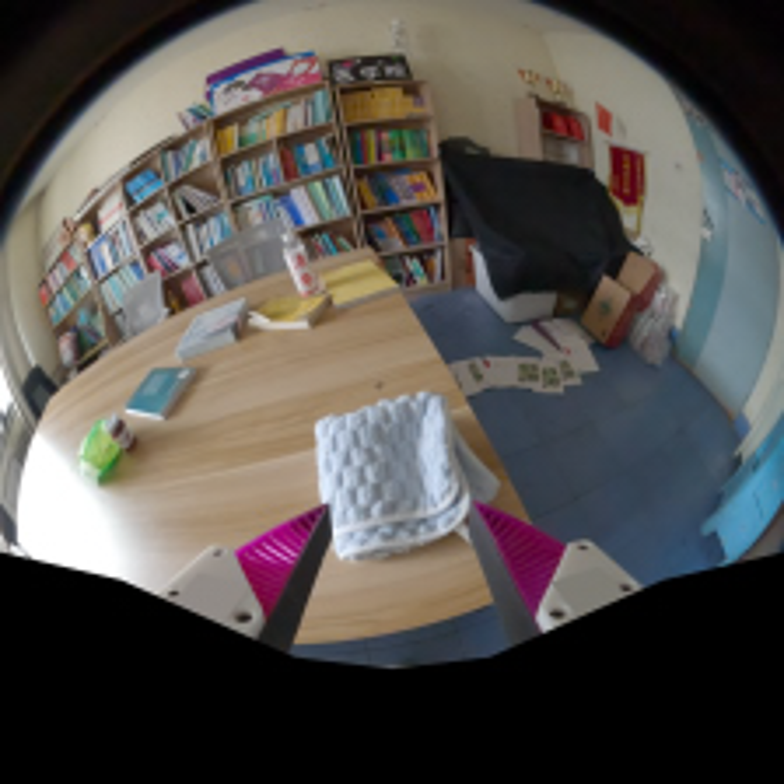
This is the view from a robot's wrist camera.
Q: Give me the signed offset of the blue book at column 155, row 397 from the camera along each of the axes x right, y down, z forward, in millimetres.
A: [-625, 16, 627]
